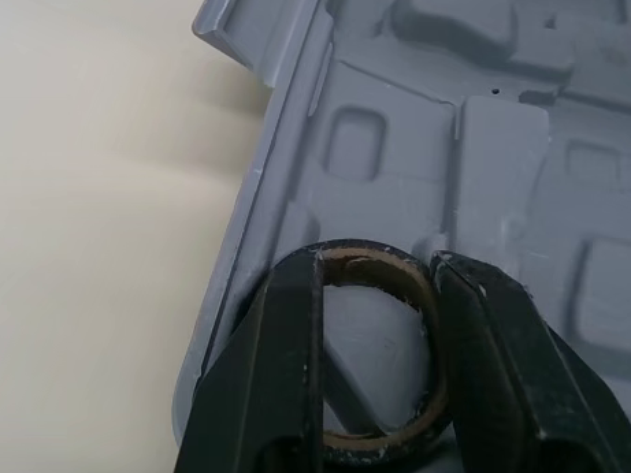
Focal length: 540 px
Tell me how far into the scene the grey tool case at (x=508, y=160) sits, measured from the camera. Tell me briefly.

I'd estimate 11.6 cm.

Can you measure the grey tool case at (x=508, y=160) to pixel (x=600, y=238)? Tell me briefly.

Roughly 2.9 cm in a straight line.

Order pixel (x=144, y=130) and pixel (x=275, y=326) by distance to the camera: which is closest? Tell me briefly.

pixel (x=275, y=326)

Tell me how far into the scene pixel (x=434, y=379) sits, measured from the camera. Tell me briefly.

It's about 9.6 cm away.

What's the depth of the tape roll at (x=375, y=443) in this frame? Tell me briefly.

Looks like 8.7 cm.

